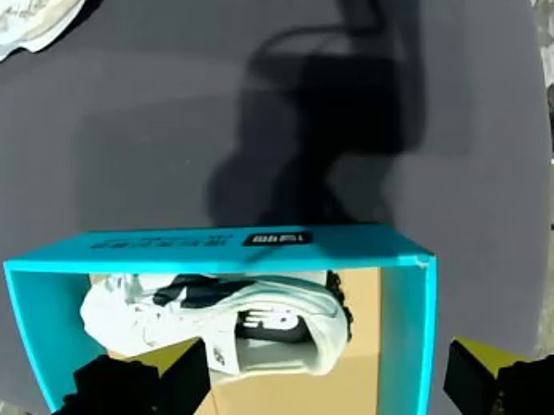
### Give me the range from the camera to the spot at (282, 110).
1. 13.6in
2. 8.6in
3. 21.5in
1

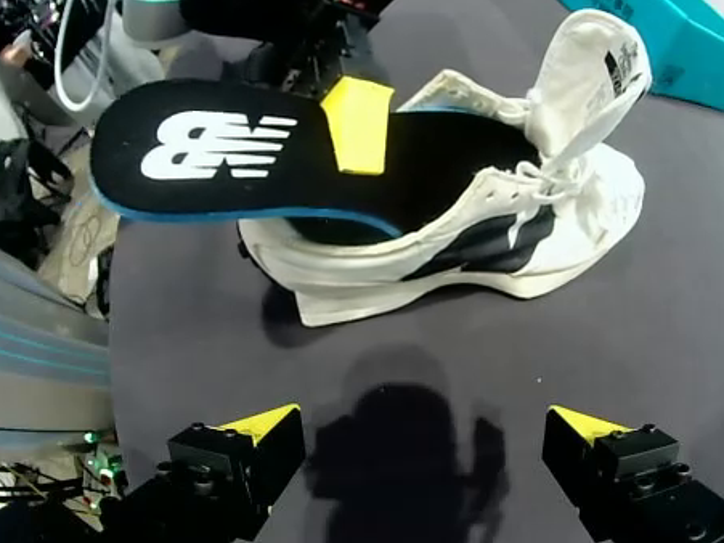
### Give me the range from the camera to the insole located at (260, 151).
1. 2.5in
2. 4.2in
2

